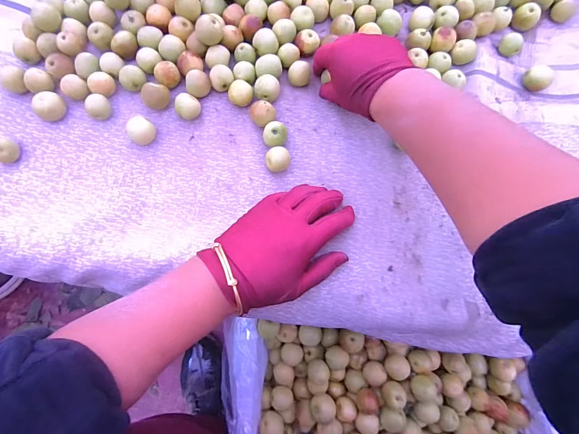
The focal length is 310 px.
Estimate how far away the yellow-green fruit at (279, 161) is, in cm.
34.8
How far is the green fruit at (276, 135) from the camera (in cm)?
35.5
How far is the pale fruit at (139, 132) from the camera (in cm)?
36.6
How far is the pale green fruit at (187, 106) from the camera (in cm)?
36.8
